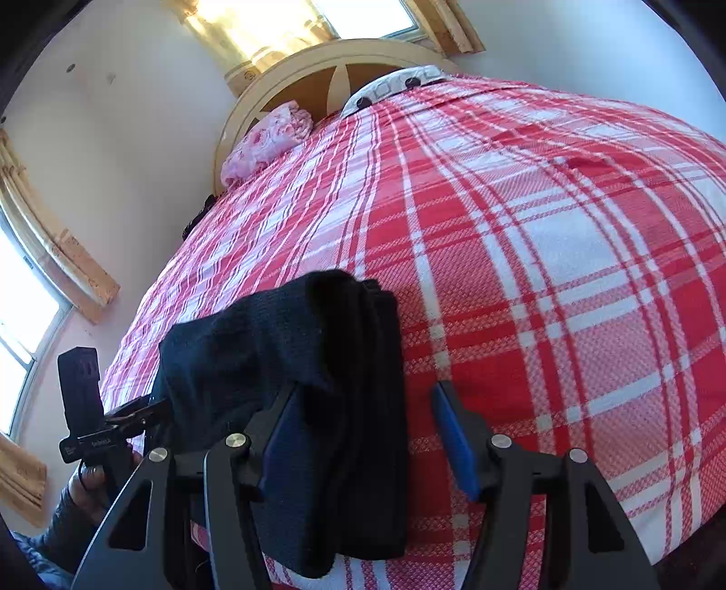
Operator: I need the actual distance from the spot at pixel [566, 284] to the spot at pixel [344, 365], not the on-screen one. Measure in centimeters.
Robot: 11.5 centimeters
Operator: the depth at the spot at pixel [344, 365] in centimeters?
Robot: 11.5 centimeters
Operator: Which one is more distant from the lens: the spot at pixel [467, 449] or the spot at pixel [409, 179]?
Robot: The spot at pixel [409, 179]
Operator: How far from the camera would you say the spot at pixel [334, 134] is in centimeters?
Robot: 89.9 centimeters
Operator: What's the camera's distance to the spot at pixel [478, 132] in centimeters?
Robot: 34.7 centimeters
